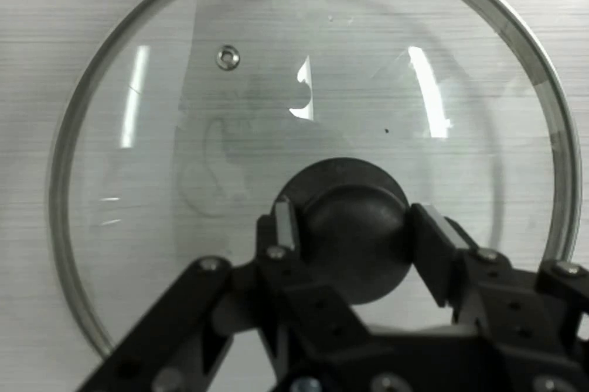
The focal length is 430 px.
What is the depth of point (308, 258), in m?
0.155
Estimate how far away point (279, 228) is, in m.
0.146
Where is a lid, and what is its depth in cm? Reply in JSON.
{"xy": [270, 71], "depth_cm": 25.1}
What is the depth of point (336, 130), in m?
0.259
